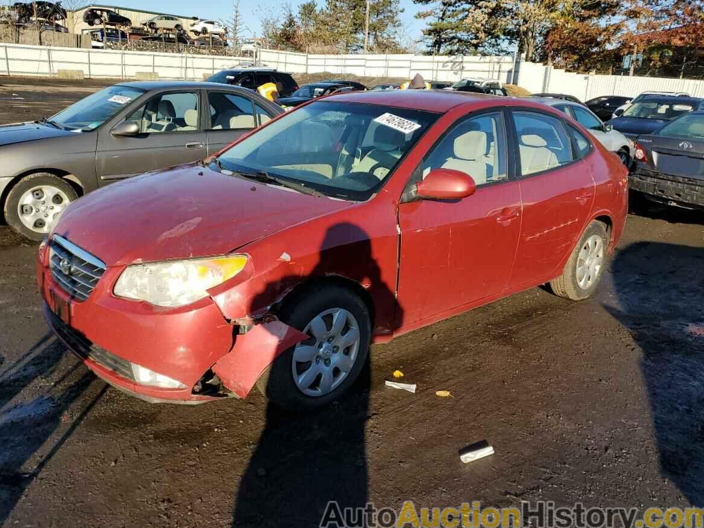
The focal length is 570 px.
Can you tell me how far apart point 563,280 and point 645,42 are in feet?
141

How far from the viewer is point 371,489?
2.69m

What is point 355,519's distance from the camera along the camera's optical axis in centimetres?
252

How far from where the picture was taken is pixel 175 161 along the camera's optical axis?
6.53 m

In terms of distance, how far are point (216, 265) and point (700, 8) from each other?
45.6m

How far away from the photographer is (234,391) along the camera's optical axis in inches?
112

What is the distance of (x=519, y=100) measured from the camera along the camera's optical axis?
14.8ft

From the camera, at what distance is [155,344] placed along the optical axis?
2688mm

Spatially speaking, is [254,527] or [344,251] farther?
[344,251]

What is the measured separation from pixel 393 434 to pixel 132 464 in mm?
1342

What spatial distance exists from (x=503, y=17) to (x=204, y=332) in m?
47.1

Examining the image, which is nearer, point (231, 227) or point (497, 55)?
point (231, 227)

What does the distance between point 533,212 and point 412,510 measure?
7.99 feet

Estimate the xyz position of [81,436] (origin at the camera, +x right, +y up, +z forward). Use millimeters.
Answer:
(-1402, -893, 2943)

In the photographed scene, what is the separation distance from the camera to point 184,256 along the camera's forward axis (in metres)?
2.77

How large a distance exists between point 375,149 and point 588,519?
2.45m

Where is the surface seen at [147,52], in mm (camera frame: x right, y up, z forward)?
(-13351, 13844, 37237)

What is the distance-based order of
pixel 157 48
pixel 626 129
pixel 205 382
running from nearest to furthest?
pixel 205 382 < pixel 626 129 < pixel 157 48

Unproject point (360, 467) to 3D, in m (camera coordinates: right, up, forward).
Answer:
(0.04, -1.01, 2.83)

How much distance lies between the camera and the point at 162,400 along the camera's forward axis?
2.81 metres

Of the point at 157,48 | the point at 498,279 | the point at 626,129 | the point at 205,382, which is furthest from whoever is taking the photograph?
the point at 157,48

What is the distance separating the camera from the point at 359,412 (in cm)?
331

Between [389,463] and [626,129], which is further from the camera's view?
[626,129]
